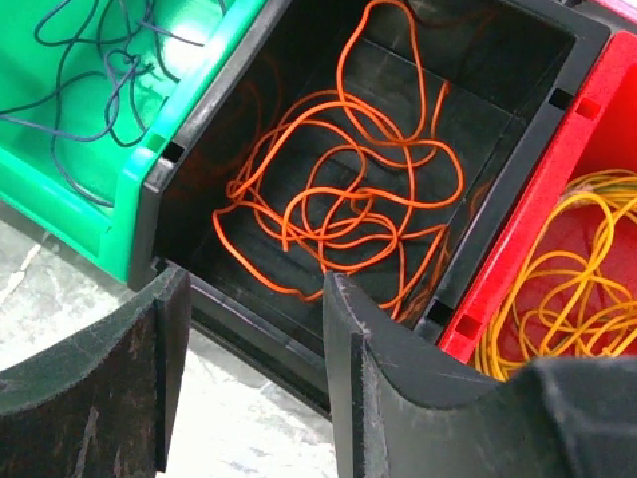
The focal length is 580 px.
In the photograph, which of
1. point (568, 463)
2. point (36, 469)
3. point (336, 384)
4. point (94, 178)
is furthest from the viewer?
point (94, 178)

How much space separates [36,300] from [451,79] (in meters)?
0.24

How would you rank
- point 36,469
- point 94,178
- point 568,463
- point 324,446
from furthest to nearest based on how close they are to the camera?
point 94,178
point 324,446
point 36,469
point 568,463

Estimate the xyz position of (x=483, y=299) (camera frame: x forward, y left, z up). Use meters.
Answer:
(0.198, -0.054, -0.020)

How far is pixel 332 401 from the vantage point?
0.12 metres

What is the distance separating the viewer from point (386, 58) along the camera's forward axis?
0.30m

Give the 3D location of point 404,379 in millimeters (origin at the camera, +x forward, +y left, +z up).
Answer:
(78, -11, -18)

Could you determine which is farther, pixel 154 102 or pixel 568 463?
pixel 154 102

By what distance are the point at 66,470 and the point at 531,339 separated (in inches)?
9.24

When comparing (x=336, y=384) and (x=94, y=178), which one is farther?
(x=94, y=178)

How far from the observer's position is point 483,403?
0.04m

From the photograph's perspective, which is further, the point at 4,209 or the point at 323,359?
the point at 4,209

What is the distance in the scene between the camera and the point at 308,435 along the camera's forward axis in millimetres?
270

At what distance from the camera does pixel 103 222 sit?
247 millimetres

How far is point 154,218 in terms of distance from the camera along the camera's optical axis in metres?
0.22

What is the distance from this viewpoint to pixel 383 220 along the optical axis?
0.28 m

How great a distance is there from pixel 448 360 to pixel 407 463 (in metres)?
0.03

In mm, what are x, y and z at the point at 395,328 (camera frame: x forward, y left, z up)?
(102, -13, -15)

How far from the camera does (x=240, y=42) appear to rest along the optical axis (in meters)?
0.22

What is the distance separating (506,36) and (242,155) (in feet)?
0.40

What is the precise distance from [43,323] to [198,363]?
83 mm

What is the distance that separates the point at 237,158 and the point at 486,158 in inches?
4.73

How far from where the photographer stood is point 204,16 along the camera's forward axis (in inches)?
12.04
